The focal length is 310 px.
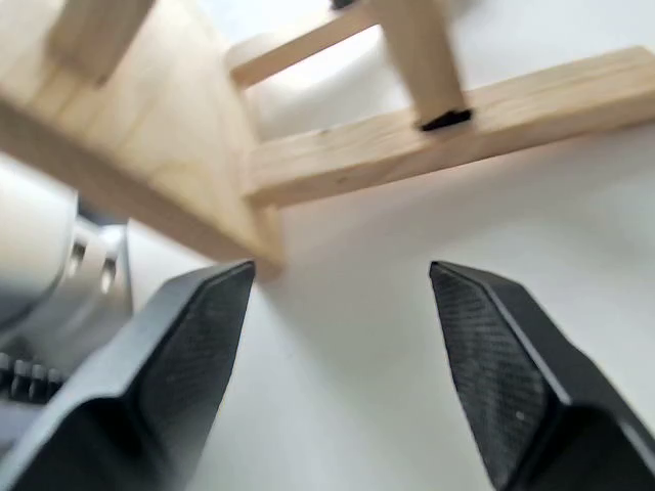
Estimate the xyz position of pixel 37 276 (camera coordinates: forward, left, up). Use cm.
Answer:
(16.3, 15.7, -0.9)

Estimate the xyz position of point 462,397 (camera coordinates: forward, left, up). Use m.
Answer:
(0.079, -0.032, -0.035)

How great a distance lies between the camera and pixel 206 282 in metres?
0.071

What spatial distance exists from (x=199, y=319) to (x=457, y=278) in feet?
0.205

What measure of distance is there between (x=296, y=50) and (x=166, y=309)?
0.230 metres

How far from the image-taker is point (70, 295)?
183mm

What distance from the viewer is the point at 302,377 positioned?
139 millimetres

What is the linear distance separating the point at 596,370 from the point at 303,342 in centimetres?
11.3

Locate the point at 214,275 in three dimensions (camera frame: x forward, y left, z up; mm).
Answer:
(75, 29, -4)

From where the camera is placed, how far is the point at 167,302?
0.209 ft

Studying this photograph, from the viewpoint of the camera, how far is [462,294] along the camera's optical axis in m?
0.078

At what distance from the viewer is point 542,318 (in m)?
0.061

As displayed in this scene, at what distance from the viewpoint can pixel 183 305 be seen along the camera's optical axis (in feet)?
0.204

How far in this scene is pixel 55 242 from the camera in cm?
16.9

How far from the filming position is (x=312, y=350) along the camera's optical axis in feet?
0.472
